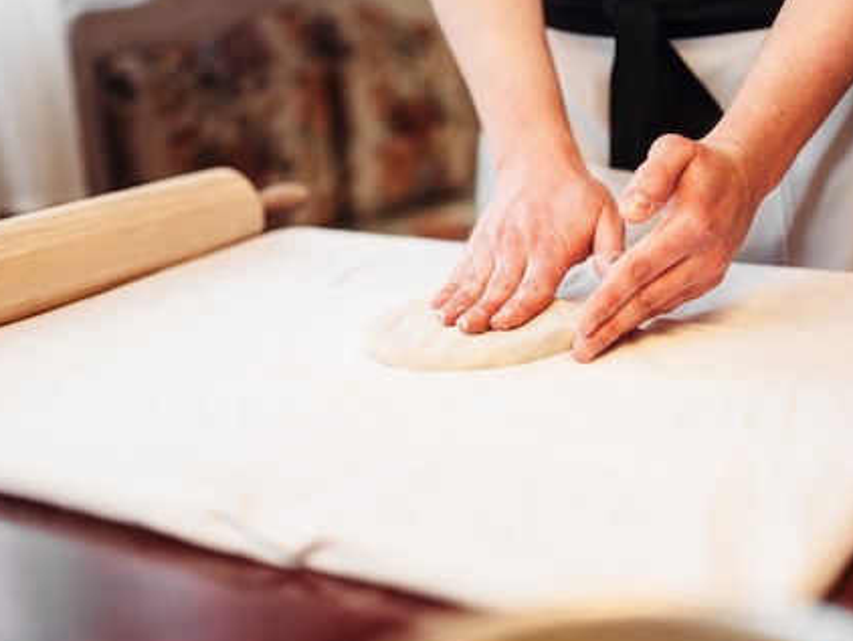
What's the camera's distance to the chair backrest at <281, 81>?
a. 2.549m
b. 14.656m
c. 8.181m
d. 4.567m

a

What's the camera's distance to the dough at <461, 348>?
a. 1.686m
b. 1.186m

b

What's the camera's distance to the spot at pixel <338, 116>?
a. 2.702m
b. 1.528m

a

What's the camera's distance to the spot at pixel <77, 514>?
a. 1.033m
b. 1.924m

a

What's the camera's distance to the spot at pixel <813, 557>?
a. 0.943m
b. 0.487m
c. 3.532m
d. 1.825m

a

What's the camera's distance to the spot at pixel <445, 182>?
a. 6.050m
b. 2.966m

b

